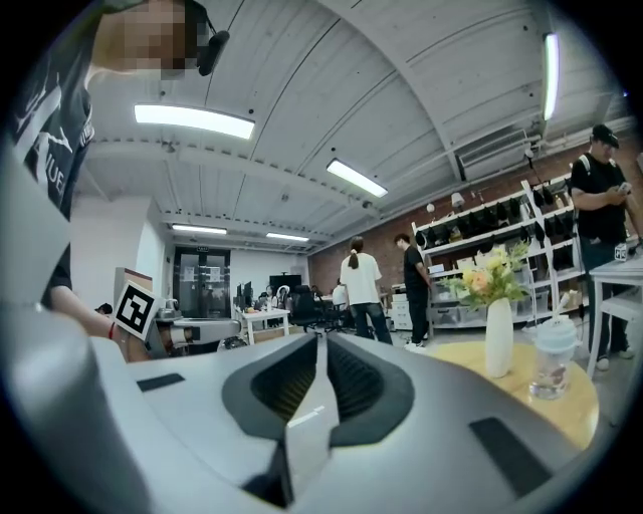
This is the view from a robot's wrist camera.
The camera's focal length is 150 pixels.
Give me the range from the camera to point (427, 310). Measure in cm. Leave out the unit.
217.3
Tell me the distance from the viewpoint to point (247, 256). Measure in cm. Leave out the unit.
500.6
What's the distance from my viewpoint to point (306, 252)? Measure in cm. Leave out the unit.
585.7
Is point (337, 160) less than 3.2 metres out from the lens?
Yep
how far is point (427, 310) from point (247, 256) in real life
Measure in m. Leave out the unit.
5.380
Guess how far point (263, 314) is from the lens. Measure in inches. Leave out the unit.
75.7
